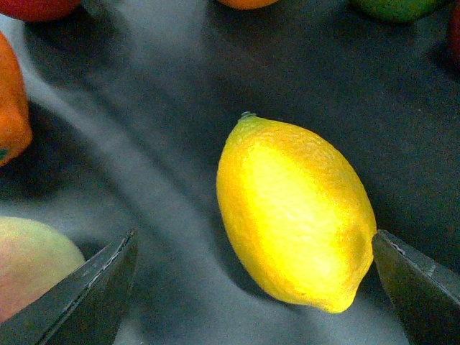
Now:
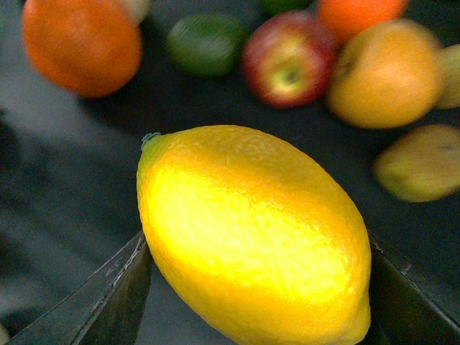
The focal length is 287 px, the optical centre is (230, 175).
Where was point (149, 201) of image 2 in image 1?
moved
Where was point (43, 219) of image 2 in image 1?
[144, 137]
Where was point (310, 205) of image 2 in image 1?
moved
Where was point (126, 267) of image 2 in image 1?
on the gripper
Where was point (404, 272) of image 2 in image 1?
on the gripper
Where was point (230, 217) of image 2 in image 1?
moved
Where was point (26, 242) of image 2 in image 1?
[120, 159]
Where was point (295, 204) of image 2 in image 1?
moved
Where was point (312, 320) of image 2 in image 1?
moved
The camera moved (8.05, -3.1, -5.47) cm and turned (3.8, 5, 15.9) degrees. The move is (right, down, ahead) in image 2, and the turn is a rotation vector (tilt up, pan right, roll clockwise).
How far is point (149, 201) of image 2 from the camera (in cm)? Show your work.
In image 1: it moved, so can't triangulate
Depth by eye ≈ 7.8 cm
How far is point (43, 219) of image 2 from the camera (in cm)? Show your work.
In image 1: (144, 137)
Lens distortion: small
With the camera's turn undone = (144, 137) rotated by (-3.8, -5, -15.9) degrees = (112, 184)
Parallax in x = 112 - 43 = 69 px
Pixels from centre = 112 - 230 = -118 px
Depth = (focal length * move right - pixels from centre * move ahead) / parallax = (287 * 8.05 - (-118) * (-5.47)) / 69 = (2310.35 - 645.46) / 69 = 1664.89 / 69 = 24.1 cm
